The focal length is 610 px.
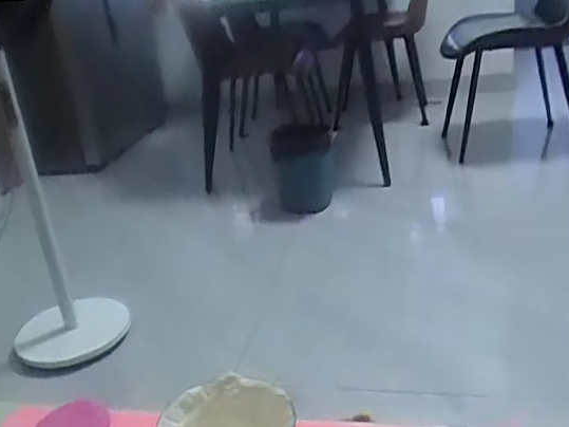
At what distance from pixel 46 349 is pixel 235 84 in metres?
1.51

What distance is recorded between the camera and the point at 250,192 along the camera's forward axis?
8.719ft

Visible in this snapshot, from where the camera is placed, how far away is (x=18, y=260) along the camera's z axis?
81.17 inches

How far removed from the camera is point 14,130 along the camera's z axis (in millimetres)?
1320

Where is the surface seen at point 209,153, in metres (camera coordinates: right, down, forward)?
(-0.300, -0.238, 2.423)

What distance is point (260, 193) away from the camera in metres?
2.67

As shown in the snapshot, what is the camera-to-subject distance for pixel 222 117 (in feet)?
7.54

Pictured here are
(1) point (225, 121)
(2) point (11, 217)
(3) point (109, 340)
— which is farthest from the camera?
(1) point (225, 121)

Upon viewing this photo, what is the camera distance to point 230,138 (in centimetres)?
246.4

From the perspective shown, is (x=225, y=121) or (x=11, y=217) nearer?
(x=11, y=217)

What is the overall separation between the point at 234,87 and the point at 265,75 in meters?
0.14

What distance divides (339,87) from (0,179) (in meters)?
1.57

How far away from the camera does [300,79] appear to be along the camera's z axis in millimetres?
2781

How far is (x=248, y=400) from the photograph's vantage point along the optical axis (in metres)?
0.54

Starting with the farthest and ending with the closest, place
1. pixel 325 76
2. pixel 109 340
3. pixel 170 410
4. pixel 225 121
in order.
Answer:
pixel 325 76 → pixel 225 121 → pixel 109 340 → pixel 170 410

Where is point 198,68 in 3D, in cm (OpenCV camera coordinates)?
(-28.1, -47.7, 198.9)

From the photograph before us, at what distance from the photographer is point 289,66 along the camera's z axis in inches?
100.54

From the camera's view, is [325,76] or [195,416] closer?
[195,416]

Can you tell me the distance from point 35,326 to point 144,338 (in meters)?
0.27

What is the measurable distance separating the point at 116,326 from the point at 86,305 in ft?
0.32

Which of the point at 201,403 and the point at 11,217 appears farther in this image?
the point at 11,217

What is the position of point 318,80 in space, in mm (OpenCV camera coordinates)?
(155, -613, 2835)

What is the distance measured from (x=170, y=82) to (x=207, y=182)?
489mm
